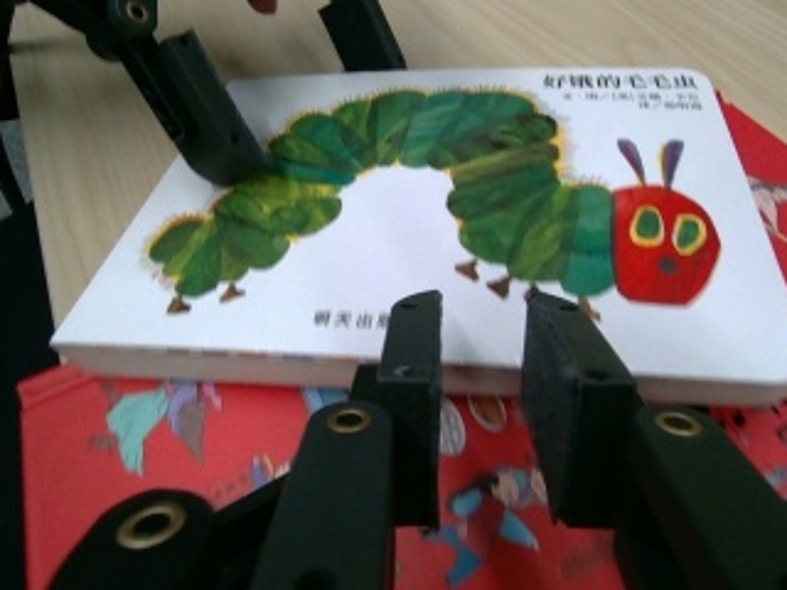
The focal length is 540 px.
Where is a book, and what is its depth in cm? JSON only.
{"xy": [475, 185], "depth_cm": 15.6}
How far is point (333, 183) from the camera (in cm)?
16.2
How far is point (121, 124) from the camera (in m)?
0.228
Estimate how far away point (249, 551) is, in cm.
6.2
